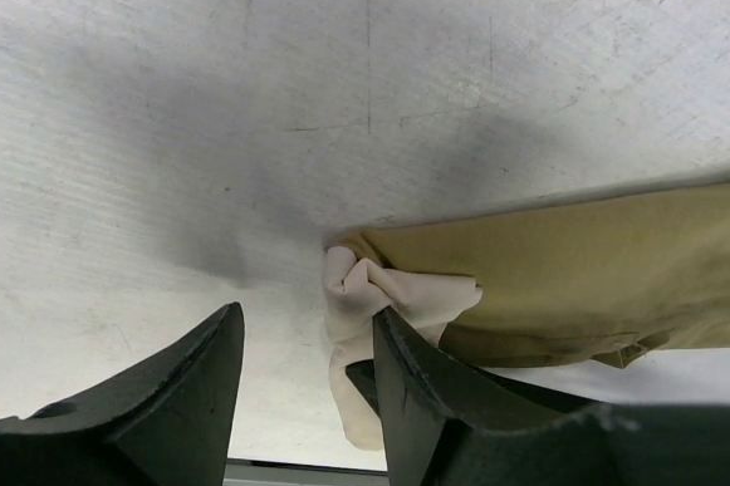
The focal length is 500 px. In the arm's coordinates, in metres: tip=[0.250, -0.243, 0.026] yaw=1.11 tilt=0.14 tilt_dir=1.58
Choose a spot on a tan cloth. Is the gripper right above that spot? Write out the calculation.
Tan cloth: at (613, 279)
Where the gripper would land: (305, 274)
Error right in the picture ≈ 0.101 m
Error up in the picture ≈ -0.003 m
Picture right, in the arm's axes = (cos(yaw), sin(yaw)) = (cos(1.11), sin(1.11)) = (0.445, 0.896)
Picture up, in the arm's axes = (-sin(yaw), cos(yaw)) = (-0.896, 0.445)
Move = error right · picture right + error up · picture up = 0.101 · (0.445, 0.896) + (-0.003) · (-0.896, 0.445) = (0.048, 0.089) m
Target = tip + move = (0.250, -0.243) + (0.048, 0.089) = (0.298, -0.154) m
Distance to move = √(0.048² + 0.089²) = 0.101 m
Lined up (within 0.02 m)? 0.101 ≥ 0.02, so no
